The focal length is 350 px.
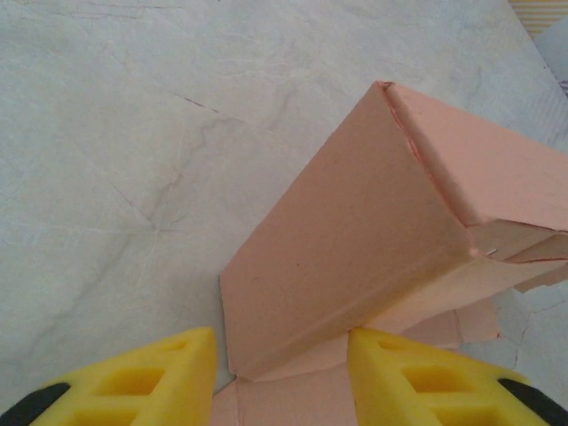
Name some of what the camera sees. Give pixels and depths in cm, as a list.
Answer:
- tabletop (106, 133): 14.3 cm
- paper box (355, 257): 8.0 cm

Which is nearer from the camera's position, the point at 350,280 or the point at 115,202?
the point at 350,280

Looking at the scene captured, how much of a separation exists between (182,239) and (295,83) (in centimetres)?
12.6

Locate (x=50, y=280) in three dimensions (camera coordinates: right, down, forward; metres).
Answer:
(-0.077, 0.022, 0.116)

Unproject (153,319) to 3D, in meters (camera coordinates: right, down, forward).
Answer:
(-0.046, 0.039, 0.128)

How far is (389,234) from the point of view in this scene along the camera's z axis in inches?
2.86

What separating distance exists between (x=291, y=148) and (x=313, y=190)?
103 millimetres

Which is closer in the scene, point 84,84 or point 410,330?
point 84,84

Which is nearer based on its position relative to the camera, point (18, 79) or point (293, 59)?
point (18, 79)

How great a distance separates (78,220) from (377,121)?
11.0cm

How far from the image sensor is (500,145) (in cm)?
9.1

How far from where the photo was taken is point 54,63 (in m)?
0.14

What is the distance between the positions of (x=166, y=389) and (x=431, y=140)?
0.220 ft

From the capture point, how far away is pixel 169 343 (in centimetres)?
8.0

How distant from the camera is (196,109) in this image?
170 mm

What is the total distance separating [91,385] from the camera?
6.3 centimetres

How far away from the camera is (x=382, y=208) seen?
0.245 feet

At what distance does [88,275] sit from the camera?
0.12 m
